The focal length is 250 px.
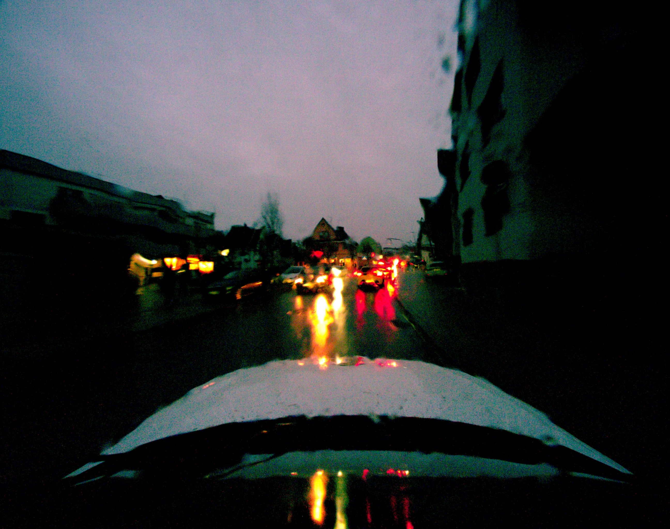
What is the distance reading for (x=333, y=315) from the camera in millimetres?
7609

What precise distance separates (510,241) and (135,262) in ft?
46.3

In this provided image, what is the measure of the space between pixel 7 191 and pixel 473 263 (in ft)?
102

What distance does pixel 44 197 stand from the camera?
20.3m

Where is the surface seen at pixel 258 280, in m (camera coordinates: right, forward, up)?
(-4.33, 13.30, -0.94)

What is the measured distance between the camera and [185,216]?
35213 millimetres

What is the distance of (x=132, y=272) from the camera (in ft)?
36.4

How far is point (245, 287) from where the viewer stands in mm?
12210

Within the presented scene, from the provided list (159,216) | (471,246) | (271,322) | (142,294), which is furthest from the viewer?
(159,216)

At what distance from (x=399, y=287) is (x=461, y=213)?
544cm

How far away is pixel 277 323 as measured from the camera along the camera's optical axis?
272 inches

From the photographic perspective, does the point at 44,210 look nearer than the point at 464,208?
No

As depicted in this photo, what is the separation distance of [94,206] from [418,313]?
2932 cm

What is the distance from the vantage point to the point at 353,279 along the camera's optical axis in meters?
15.9

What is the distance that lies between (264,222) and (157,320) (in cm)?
1047

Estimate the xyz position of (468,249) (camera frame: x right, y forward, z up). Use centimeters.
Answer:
(554, 1077, 59)

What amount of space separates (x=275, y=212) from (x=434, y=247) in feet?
68.7

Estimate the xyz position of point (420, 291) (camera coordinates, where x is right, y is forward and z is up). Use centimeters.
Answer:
(415, 1283, -142)

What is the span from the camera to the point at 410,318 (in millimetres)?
6813

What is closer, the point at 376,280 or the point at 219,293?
the point at 219,293

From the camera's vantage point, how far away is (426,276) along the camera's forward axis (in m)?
20.0

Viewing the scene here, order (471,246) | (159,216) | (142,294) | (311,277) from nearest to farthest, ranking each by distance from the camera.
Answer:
(471,246), (142,294), (311,277), (159,216)

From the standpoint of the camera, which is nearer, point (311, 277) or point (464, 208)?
point (464, 208)
